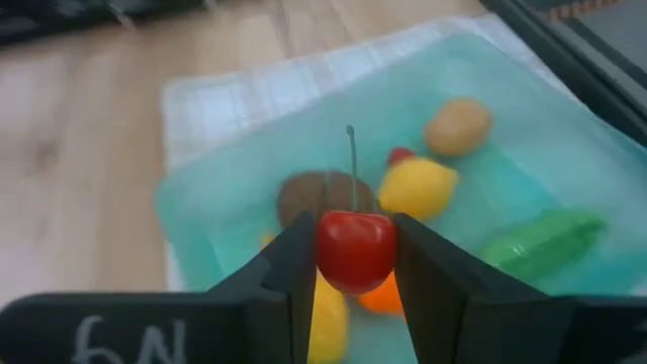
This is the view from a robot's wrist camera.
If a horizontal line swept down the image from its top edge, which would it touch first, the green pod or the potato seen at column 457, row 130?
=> the potato
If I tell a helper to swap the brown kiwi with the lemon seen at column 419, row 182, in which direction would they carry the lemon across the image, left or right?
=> left
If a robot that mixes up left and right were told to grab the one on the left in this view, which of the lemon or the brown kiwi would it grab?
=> the lemon
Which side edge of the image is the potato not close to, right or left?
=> left
